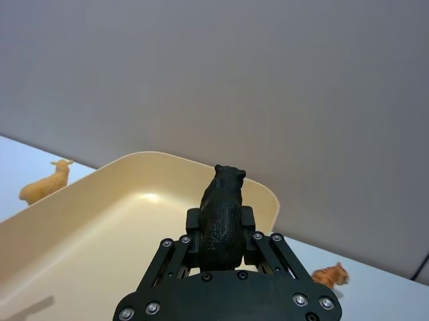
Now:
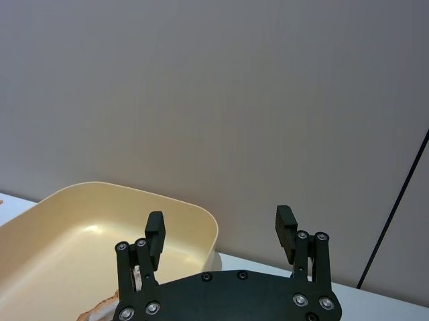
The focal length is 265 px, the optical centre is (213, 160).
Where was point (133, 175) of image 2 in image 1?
[192, 148]
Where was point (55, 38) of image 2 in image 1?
[138, 9]
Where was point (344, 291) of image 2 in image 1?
[397, 281]
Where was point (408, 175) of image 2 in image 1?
out of view
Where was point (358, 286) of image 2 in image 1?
[413, 278]
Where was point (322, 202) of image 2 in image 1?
[385, 186]
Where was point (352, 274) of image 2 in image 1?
[407, 265]
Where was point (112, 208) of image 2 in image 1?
[168, 179]
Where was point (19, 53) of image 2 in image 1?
[101, 24]
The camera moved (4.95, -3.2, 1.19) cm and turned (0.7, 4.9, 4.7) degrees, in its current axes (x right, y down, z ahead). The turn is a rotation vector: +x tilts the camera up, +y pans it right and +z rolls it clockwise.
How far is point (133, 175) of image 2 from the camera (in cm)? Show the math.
In image 1: (192, 148)
Lens distortion: small
Corrected for the turn = (192, 148) rotated by (-0.7, -4.9, -4.7) degrees = (168, 154)
Shift in x = 168 - 133 = 35 px
Pixels from centre = 168 - 213 = -45 px
Depth = (focal length * move right - pixels from centre * move ahead) / shift = (265 * 4.95 - (-45) * 1.19) / 35 = (1311.75 - (-53.55)) / 35 = 1365.3 / 35 = 39.0 cm
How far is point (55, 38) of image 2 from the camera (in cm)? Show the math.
In image 1: (138, 9)
Lens distortion: small
Corrected for the turn = (138, 9) rotated by (-0.7, -4.9, -4.7) degrees = (101, 16)
Shift in x = 101 - 55 = 46 px
Pixels from centre = 101 - 213 = -112 px
Depth = (focal length * move right - pixels from centre * move ahead) / shift = (265 * 4.95 - (-112) * 1.19) / 46 = (1311.75 - (-133.28)) / 46 = 1445.03 / 46 = 31.4 cm
